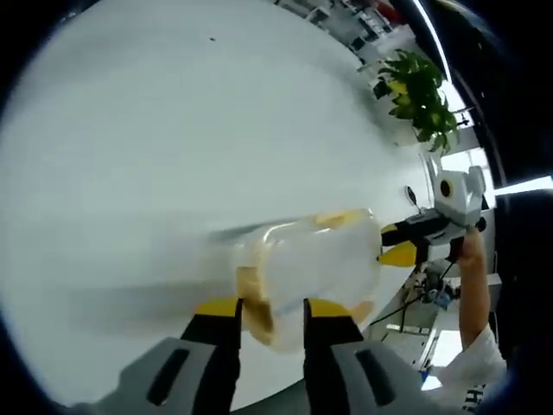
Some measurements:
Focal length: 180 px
[request] Measured from the camera, is the white table at 173,130 farther than the yellow latch at 255,313?
[reply] yes
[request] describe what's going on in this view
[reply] A gripper with yellow-tipped fingers is at the bottom edge, close to a clear or whitish container with yellow latches on a mostly bare white table. On the right, a person's arm is at a second gripper with yellow tips, also next to the container. There's a green leafy plant and some room clutter in the background.
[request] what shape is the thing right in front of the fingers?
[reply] roughly rectangular with rounded corners
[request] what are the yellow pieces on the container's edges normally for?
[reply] They look like latches, which normally clip a lid shut.
[request] What distance is there between the yellow latch at 255,313 and the white table at 173,130? I need it in centimeters. Number only.
[reply] 19.0
[request] The spot at 406,194 from the spot at 168,107, distance? I need it in centimeters. Number only.
[reply] 73.0
